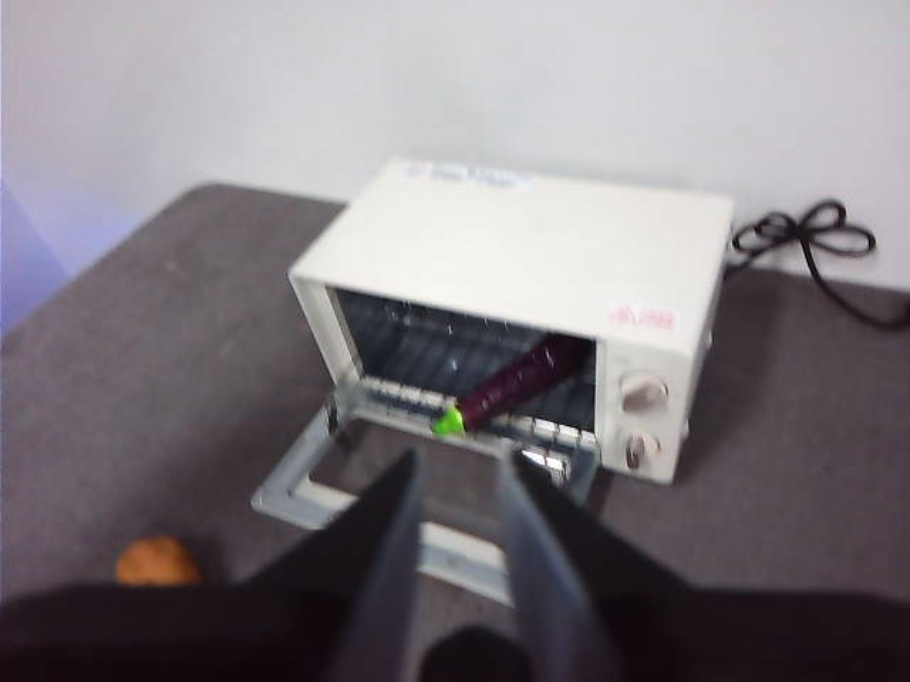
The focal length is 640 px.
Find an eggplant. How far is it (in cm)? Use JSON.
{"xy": [560, 354], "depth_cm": 57.6}
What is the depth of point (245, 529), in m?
0.63
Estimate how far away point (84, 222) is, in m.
1.40
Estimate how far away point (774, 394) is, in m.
0.67
